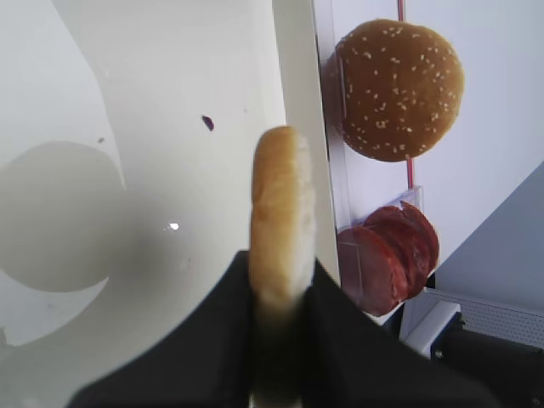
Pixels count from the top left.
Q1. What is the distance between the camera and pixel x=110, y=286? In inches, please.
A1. Its depth is about 7.3 in.

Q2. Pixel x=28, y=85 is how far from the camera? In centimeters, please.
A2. About 15.8 cm.

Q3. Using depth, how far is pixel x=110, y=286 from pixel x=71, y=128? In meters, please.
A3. Close to 0.070 m.

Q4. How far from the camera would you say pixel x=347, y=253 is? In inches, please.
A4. Looks like 11.4 in.

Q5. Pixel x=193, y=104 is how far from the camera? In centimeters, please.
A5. Maybe 21.6 cm.

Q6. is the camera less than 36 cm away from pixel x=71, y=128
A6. Yes.

